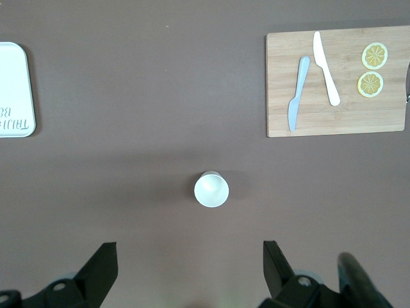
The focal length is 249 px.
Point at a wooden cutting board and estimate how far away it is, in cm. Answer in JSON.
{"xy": [336, 83], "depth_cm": 58.8}
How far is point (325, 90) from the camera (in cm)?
59.1
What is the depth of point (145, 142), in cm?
62.1
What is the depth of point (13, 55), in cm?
58.2
